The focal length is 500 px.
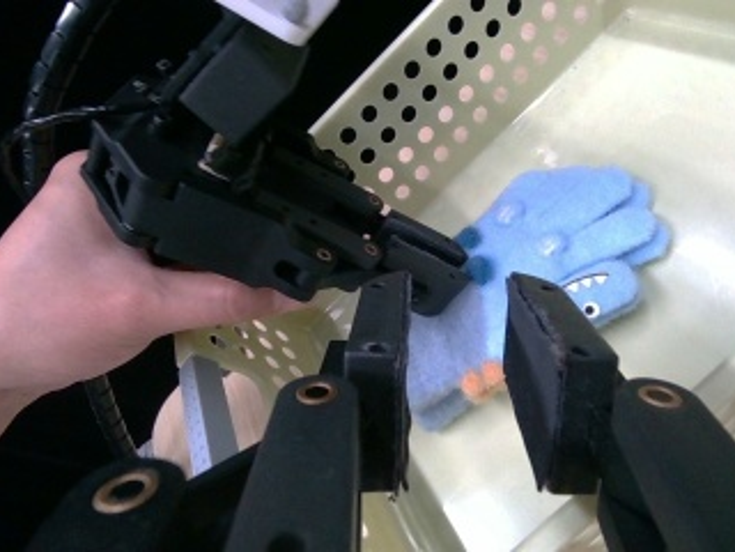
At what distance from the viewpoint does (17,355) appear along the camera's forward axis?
7.00 inches

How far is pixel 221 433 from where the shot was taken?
0.624 feet

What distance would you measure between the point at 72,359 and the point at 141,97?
0.307ft

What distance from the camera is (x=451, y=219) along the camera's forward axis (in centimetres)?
28.1

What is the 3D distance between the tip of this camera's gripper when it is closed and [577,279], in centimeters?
9.9

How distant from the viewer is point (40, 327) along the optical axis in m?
0.17

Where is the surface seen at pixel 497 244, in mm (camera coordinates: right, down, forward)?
(57, -14, 215)

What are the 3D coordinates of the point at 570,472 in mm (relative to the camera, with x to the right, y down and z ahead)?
(30, 29, 72)

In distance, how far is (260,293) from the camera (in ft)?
0.60

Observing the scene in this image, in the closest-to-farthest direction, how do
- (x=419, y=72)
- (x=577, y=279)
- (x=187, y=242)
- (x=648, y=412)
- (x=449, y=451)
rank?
1. (x=648, y=412)
2. (x=187, y=242)
3. (x=577, y=279)
4. (x=449, y=451)
5. (x=419, y=72)

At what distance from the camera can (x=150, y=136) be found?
15.8cm

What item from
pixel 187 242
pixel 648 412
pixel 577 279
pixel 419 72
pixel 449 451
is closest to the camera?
pixel 648 412

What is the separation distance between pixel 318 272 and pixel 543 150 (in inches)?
6.19

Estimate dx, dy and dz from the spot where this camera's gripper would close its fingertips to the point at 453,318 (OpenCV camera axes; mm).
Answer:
(18, 11, 97)

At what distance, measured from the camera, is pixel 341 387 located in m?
0.07

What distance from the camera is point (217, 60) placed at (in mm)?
137

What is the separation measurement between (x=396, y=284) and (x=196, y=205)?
8.5 centimetres

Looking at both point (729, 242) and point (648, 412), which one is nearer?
point (648, 412)

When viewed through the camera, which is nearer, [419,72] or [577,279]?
[577,279]

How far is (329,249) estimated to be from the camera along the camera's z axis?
0.18 meters

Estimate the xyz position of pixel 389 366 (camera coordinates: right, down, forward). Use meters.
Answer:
(0.003, 0.013, 0.071)

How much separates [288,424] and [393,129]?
0.23 m

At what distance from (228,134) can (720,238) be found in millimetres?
181

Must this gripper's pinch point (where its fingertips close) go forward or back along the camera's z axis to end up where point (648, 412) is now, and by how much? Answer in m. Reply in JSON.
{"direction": "back", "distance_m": 0.051}

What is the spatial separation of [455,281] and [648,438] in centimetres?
14.4

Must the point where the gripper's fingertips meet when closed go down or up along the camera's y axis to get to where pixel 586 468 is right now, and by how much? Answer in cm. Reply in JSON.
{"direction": "down", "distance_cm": 2.2}
